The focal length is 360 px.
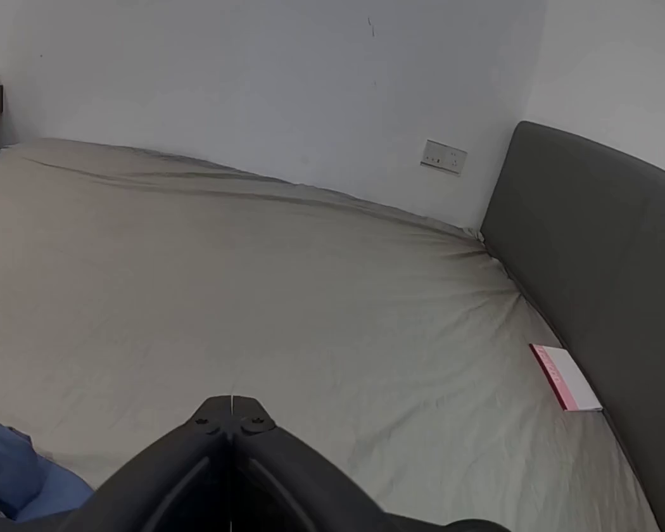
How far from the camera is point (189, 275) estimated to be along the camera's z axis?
2.186 feet

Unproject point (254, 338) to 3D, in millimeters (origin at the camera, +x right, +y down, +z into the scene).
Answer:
(-125, 121, 577)

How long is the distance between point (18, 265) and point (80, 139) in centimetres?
102.1

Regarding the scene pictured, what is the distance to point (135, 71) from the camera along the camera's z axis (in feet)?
3.64

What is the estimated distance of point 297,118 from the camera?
49.55 inches

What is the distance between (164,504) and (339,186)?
1382 mm

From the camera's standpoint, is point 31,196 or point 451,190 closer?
point 31,196

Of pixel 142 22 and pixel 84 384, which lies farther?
pixel 142 22

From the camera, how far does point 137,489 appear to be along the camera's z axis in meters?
0.06

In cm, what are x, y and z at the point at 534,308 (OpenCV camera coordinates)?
(62.6, 12.9, 101.0)

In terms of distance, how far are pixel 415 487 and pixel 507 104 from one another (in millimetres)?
1359

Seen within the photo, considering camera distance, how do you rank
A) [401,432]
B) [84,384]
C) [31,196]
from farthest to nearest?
[31,196]
[401,432]
[84,384]

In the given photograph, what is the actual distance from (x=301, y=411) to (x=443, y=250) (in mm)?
858

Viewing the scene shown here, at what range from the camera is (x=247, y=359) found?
53.0 cm

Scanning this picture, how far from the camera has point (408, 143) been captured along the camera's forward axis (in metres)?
1.32

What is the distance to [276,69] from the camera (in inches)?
45.90

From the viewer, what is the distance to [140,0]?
975 millimetres

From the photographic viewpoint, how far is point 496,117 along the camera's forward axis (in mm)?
1276

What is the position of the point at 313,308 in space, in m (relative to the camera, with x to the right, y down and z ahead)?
(-0.036, 0.083, 0.702)

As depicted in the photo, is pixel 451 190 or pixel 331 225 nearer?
pixel 331 225

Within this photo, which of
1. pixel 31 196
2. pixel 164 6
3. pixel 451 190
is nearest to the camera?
pixel 31 196

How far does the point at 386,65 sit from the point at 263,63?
45.0cm

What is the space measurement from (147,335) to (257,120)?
39.35 inches
